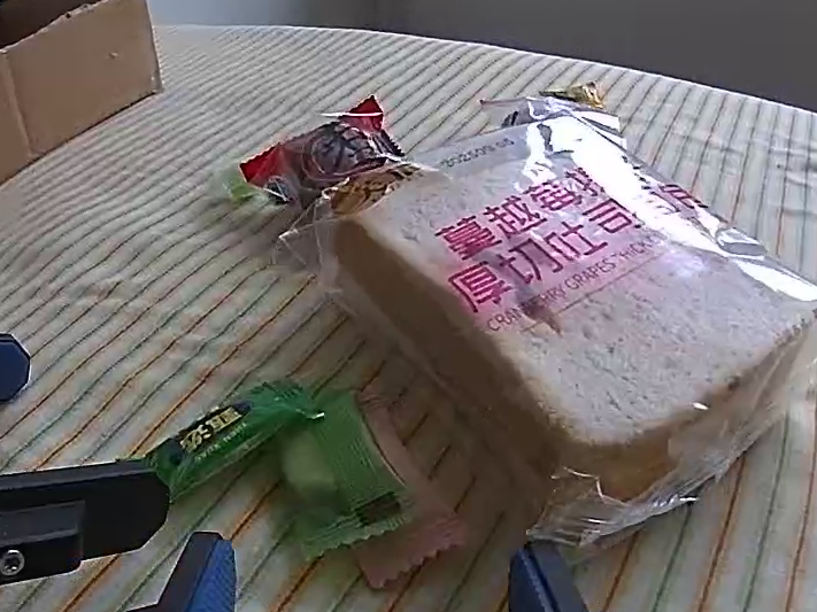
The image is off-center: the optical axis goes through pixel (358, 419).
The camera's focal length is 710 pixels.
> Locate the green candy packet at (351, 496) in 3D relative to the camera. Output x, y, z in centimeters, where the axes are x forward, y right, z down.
14.0, -0.3, 2.4
